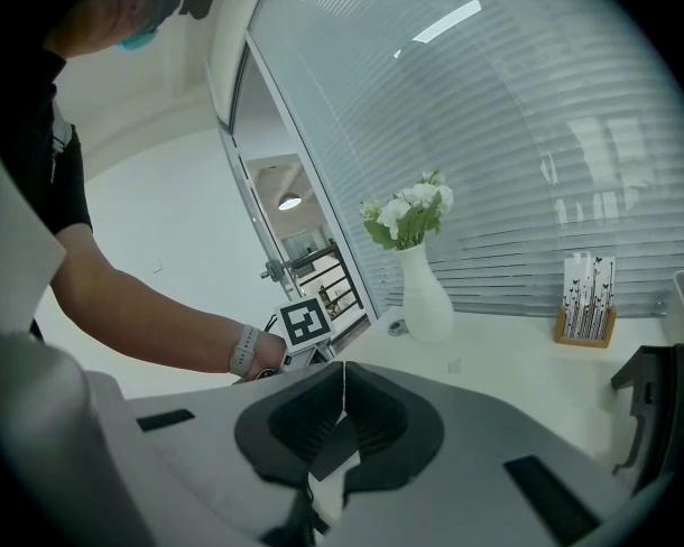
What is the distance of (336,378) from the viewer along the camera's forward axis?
0.096m

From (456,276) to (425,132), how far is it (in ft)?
1.045

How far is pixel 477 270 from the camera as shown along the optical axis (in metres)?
0.309

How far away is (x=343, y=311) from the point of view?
2361mm

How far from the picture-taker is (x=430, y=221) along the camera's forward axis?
0.239 meters

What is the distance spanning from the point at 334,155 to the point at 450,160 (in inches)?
13.09

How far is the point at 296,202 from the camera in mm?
3193

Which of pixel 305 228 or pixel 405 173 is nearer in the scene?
pixel 405 173

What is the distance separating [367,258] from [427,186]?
0.354 m

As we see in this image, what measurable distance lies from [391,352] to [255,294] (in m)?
1.242

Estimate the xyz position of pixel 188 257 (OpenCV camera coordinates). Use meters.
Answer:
(-1.166, -0.130, 1.035)

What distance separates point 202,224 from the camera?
3.587 feet

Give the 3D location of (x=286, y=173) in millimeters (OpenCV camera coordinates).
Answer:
(-1195, -2169, 3268)

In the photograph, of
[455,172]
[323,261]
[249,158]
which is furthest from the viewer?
[323,261]

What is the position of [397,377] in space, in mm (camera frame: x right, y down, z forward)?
(31, 58, 83)

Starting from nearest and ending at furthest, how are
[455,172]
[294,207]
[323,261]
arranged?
[455,172]
[323,261]
[294,207]

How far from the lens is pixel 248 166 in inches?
55.95

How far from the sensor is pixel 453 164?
0.847 ft

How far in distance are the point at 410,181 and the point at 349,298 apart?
2.339 m

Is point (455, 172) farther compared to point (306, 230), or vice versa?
point (306, 230)

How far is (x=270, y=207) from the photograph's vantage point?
331.7 centimetres

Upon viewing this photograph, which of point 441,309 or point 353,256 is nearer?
point 441,309

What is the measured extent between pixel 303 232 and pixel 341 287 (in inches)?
72.38
